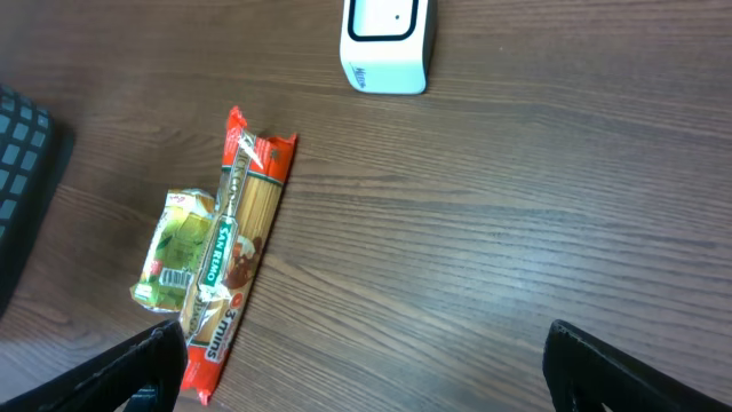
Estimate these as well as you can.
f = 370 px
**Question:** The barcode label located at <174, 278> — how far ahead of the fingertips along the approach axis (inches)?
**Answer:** Approx. 10.1 inches.

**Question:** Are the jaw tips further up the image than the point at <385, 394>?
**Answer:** Yes.

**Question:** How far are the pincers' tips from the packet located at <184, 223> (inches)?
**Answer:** The packet located at <184, 223> is 14.7 inches away.

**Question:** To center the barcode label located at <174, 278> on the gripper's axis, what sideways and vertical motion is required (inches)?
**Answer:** Shift 8.1 inches to the left and 6.6 inches down.

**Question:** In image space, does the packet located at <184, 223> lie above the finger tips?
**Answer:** Yes.

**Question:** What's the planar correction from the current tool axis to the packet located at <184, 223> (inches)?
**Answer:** The sideways and vertical offset from the gripper's axis to the packet located at <184, 223> is 7.9 inches to the left and 4.7 inches down.

